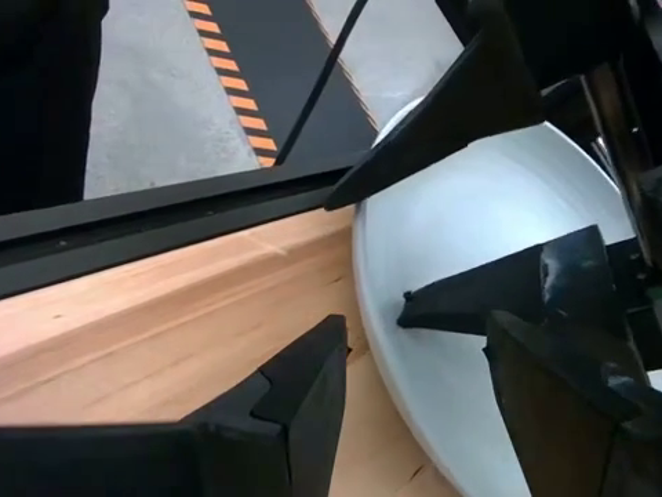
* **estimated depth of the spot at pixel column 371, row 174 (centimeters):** 13
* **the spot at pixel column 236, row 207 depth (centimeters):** 15
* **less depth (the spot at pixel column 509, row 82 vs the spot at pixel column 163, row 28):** spot at pixel column 509, row 82
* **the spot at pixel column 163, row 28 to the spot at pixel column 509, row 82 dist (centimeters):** 124
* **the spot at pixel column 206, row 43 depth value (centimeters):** 117
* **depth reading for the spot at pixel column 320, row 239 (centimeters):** 16
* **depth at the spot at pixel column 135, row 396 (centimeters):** 11
